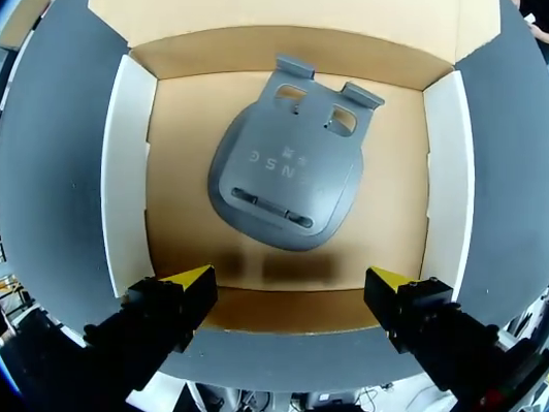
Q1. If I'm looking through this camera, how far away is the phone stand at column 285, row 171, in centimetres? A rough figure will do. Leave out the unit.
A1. 10

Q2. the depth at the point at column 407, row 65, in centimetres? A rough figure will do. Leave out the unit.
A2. 9

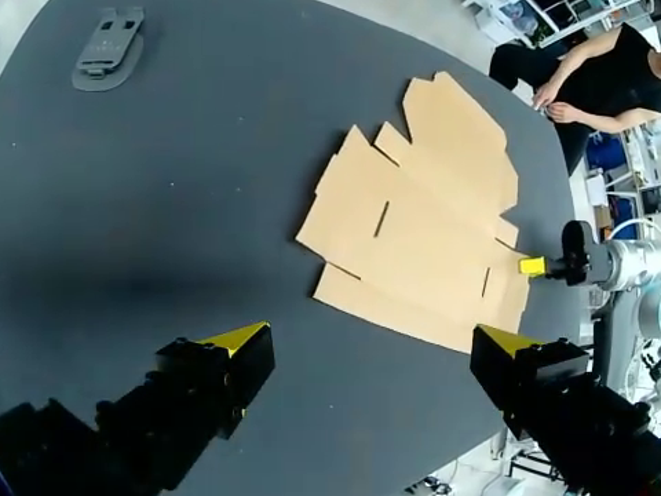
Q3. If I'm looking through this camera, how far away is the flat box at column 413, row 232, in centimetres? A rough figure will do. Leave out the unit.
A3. 32

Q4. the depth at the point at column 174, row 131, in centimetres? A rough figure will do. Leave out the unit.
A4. 23

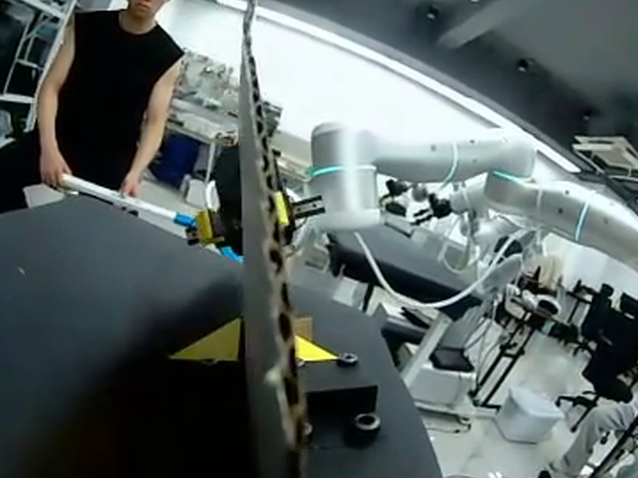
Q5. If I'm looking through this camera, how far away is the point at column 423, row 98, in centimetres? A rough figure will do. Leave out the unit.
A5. 492

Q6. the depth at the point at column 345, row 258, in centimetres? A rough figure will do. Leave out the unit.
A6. 138

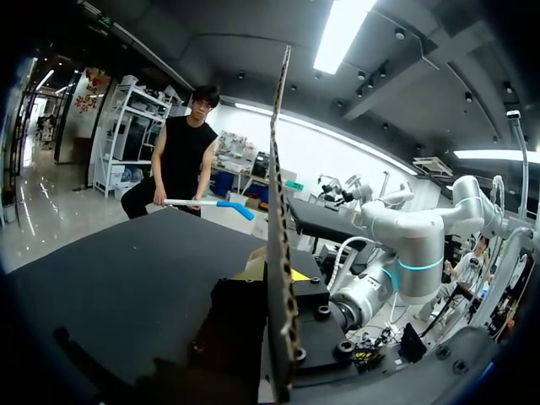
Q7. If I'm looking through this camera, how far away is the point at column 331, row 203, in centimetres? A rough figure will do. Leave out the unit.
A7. 407

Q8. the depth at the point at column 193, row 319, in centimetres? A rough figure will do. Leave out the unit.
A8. 24

